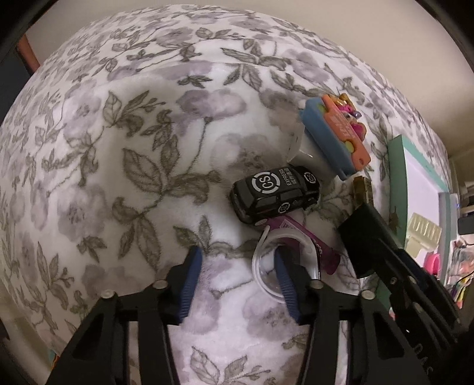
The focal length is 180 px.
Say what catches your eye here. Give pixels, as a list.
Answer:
- clear plastic ring (266, 266)

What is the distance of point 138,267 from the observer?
4.89 inches

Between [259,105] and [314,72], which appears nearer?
[259,105]

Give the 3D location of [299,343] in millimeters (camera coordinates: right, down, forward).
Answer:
(59, 133, 126)

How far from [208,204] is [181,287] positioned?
0.072 metres

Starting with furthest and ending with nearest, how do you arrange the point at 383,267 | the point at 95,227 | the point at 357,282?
the point at 357,282, the point at 95,227, the point at 383,267

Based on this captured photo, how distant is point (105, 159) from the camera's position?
0.135 m

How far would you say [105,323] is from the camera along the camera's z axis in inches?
1.85

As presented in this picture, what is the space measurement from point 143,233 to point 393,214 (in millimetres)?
260

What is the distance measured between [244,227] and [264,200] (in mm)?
35

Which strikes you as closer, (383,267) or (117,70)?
(383,267)

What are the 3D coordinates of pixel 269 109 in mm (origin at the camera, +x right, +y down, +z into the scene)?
(33, -95, 165)

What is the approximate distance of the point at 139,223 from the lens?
0.429ft

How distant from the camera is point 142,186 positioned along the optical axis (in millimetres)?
136

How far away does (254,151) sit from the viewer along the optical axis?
0.154 meters

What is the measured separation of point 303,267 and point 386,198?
170mm

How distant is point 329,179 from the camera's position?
149 millimetres

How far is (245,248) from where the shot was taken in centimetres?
13.8
